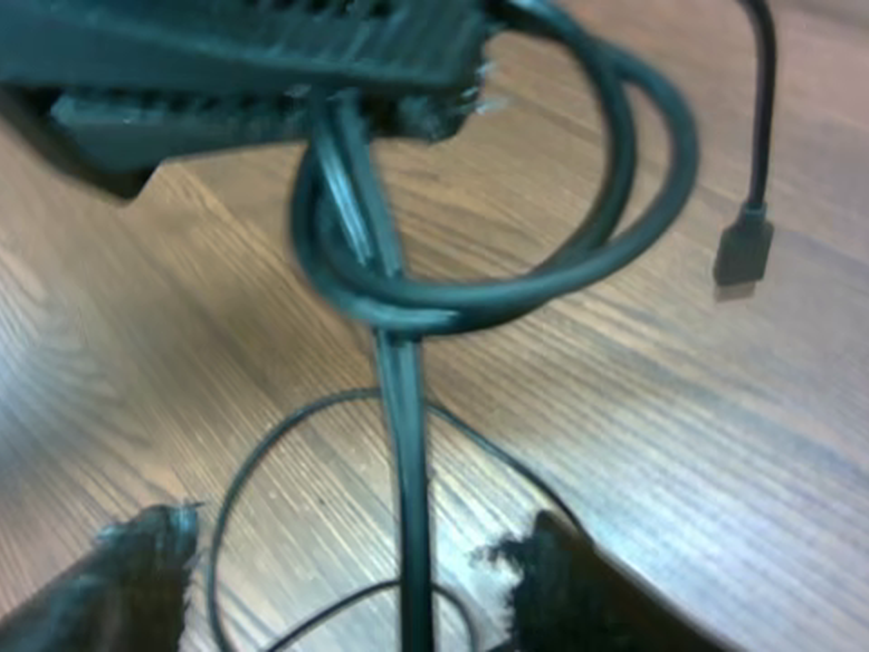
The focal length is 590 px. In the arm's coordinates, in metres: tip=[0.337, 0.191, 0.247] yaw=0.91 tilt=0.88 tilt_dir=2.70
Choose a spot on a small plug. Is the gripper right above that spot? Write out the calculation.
Small plug: at (744, 243)
Spot straight below the gripper: (483, 576)
Offset right in the image ~ 0.167 m
Offset up in the image ~ 0.182 m
Image right, in the arm's axes = (cos(yaw), sin(yaw)) = (cos(0.91), sin(0.91)) = (0.614, 0.790)
Image up, in the arm's axes = (-sin(yaw), cos(yaw)) = (-0.790, 0.614)
Move = offset right * image right + offset up * image up = 0.167 * (0.614, 0.790) + 0.182 * (-0.790, 0.614) = (-0.041, 0.244) m
Target = tip + move = (0.337, 0.191) + (-0.041, 0.244) = (0.296, 0.435) m
Length of the move = sqrt((-0.041)**2 + 0.244**2) = 0.247 m
Lined up (within 0.02 m)? 0.247 >= 0.02, so no
